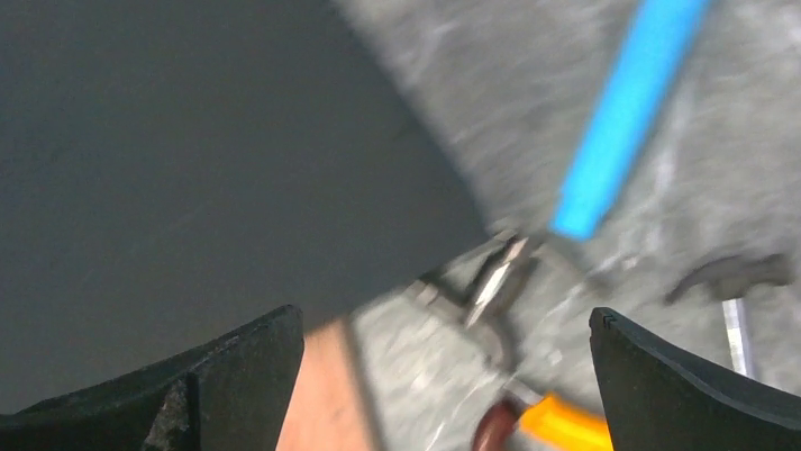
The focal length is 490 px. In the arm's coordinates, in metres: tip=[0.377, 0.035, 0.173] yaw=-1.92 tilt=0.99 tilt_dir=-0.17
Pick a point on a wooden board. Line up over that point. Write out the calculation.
Wooden board: pixel (326, 448)
Where the gripper would land: (521, 308)
Offset right in the picture ≈ -0.126 m
Offset up in the picture ≈ -0.092 m
Picture right, in the arm's axes = (cos(yaw), sin(yaw)) = (cos(-1.92), sin(-1.92)) = (-0.342, -0.940)
Picture up, in the arm's axes = (-sin(yaw), cos(yaw)) = (0.940, -0.342)
Move = offset right × picture right + offset up × picture up = -0.126 × (-0.342, -0.940) + (-0.092) × (0.940, -0.342) = (-0.043, 0.150) m
Goal = tip + move = (0.377, 0.035) + (-0.043, 0.150) = (0.334, 0.185) m
Length of the move = √((-0.043)² + 0.150²) = 0.156 m
Lined up before the move (within 0.02 m)? 0.156 ≥ 0.02, so no
